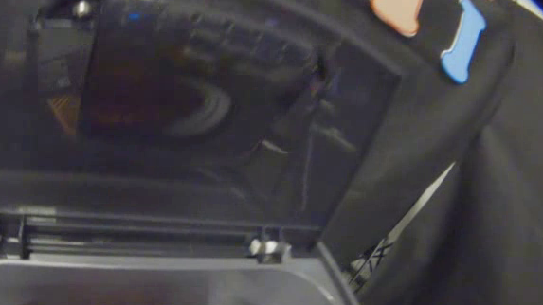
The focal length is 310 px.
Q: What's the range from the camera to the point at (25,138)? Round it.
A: About 6 inches.
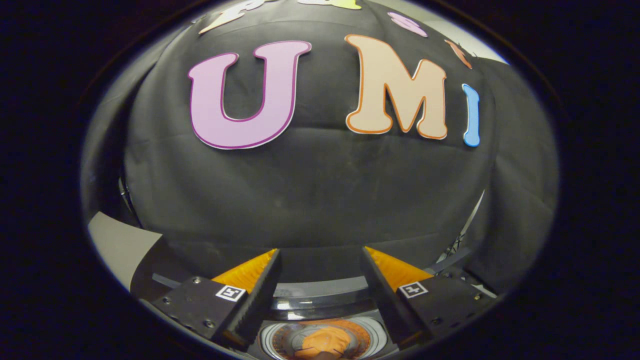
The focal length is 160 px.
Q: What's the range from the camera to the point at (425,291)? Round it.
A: About 2 inches.
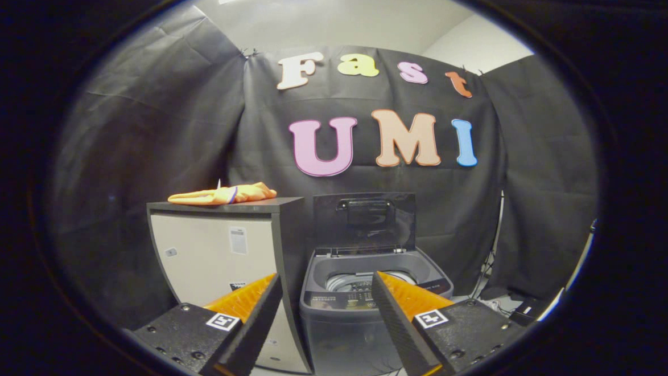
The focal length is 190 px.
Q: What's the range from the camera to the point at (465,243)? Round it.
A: About 31 inches.
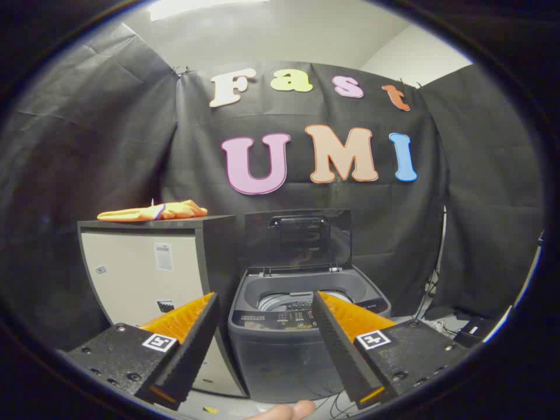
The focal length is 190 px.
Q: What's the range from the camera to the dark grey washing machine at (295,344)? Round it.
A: About 11 inches.
